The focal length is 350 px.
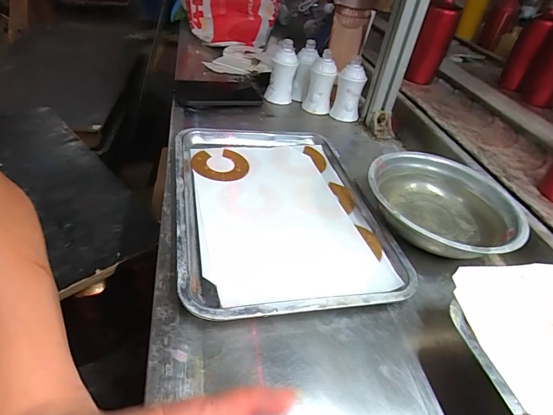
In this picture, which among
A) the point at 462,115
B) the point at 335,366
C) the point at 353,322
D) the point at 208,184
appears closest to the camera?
the point at 335,366

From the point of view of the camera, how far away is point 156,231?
1.987ft

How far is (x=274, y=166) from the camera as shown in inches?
21.74

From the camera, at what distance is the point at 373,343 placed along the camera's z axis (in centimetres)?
34.2

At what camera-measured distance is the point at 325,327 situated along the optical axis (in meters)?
0.345

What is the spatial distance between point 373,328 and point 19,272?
0.999 feet

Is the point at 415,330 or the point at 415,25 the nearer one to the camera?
the point at 415,330

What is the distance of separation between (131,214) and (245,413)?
1.760 feet

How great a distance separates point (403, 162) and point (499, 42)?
1.167 metres

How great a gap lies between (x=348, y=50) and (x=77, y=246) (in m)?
0.681

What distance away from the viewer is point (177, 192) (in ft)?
1.444

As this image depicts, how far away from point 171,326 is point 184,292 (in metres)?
0.031

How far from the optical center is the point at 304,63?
2.420 feet

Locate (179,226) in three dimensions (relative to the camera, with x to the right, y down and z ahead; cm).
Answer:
(-10.8, 2.1, 38.9)

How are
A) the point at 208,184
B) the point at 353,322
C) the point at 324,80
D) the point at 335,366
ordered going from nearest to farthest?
the point at 335,366 < the point at 353,322 < the point at 208,184 < the point at 324,80

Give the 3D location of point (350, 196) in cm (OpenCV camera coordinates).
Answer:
(10.6, -1.6, 50.5)

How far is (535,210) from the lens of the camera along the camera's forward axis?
1.674ft

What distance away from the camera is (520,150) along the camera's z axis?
0.685 meters

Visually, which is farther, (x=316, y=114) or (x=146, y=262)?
(x=316, y=114)

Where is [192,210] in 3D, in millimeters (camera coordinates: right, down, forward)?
(-105, 4, 441)

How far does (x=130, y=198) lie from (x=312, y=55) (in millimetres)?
470

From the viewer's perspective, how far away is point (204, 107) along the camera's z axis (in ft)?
2.228

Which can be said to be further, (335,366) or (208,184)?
(208,184)
